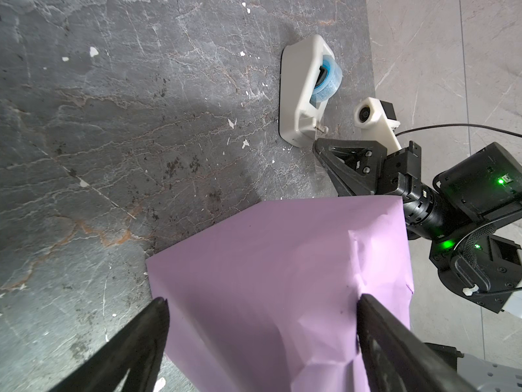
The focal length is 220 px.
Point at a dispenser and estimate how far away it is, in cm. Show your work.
Position in the image: (302, 95)
Edge pixels: (279, 90), (335, 92)
Span in pixels = sqrt((335 - 279)^2 + (92 - 90)^2) = 56 px
Real span: about 6.8 cm
Distance from the camera = focal length * real span / span in pixels = 220 * 6.8 / 56 = 26.7 cm
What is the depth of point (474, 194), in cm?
23.1
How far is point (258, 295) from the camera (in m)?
0.084
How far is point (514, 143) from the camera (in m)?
0.473
